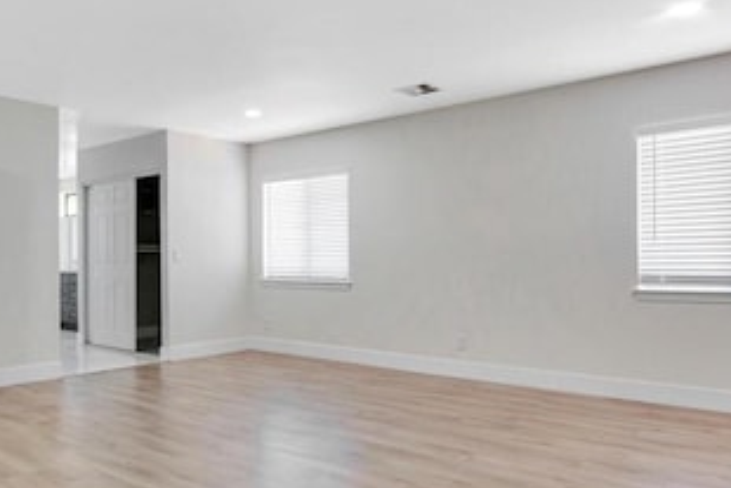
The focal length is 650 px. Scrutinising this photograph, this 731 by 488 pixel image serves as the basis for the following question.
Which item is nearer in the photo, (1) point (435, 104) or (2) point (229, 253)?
(1) point (435, 104)

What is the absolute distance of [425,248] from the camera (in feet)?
20.9

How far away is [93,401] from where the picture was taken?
14.7ft

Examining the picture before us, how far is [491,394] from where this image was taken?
211 inches

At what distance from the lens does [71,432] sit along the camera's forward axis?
3641mm

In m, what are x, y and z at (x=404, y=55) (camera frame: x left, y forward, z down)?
(-0.21, 4.68, -1.27)

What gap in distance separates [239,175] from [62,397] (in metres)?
3.65

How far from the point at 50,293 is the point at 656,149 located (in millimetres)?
4965

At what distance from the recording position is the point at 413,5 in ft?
12.5

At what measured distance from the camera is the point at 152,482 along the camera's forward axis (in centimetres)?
287

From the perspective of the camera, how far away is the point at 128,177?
7.00 metres

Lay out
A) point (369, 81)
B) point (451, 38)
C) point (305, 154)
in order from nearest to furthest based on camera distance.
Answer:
point (451, 38)
point (369, 81)
point (305, 154)

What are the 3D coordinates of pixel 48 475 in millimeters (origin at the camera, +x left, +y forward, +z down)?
(1539, 2870, 1128)

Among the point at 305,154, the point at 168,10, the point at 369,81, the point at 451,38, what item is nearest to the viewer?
the point at 168,10

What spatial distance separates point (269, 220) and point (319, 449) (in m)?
4.29

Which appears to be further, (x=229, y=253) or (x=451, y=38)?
(x=229, y=253)

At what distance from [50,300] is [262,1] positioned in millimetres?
3410

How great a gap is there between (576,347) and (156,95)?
396cm

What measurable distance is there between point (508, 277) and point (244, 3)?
336 centimetres

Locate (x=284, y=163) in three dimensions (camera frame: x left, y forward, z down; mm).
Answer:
(967, 7414, -895)

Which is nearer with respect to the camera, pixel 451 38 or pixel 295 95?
pixel 451 38

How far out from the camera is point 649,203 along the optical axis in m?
5.37

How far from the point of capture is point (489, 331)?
5987mm
